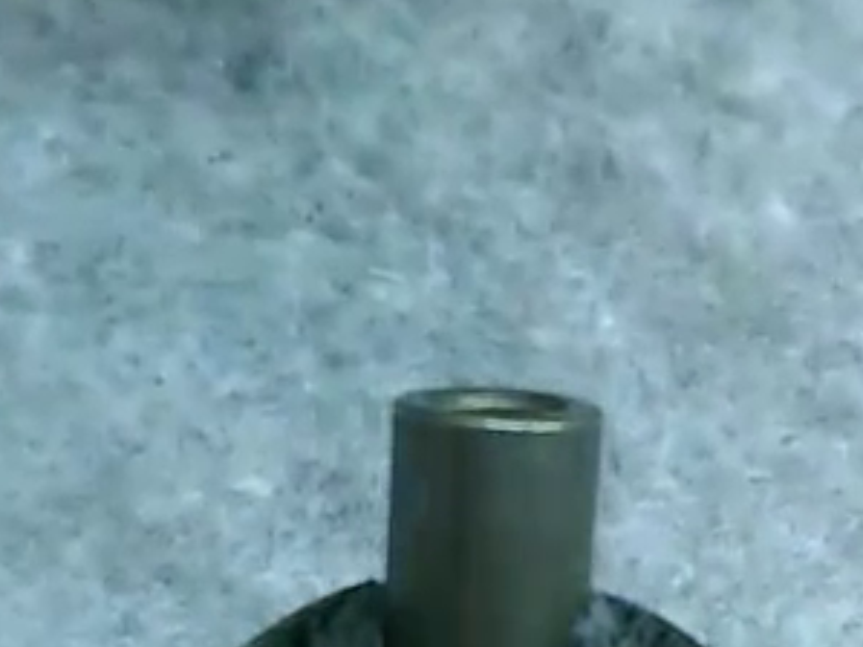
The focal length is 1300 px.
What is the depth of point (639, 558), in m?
0.155
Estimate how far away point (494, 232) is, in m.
0.152
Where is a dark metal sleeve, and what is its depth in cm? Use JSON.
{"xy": [494, 480], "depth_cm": 9.8}
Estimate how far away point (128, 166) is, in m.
0.150
